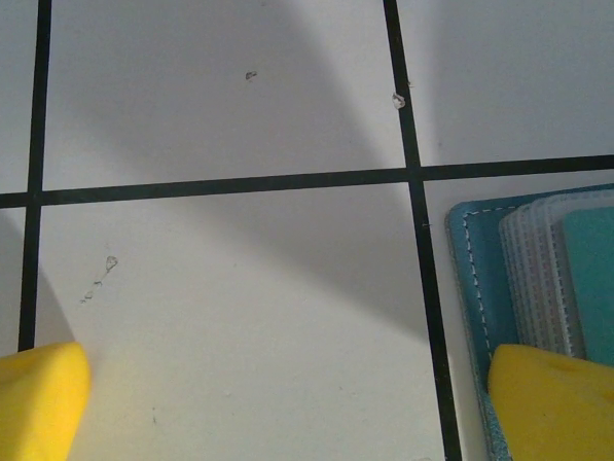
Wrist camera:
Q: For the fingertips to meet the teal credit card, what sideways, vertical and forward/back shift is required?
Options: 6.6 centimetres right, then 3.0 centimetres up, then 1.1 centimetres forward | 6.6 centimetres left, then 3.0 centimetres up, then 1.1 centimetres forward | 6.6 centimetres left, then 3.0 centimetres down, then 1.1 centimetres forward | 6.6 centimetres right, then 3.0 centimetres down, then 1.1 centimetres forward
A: 6.6 centimetres right, then 3.0 centimetres up, then 1.1 centimetres forward
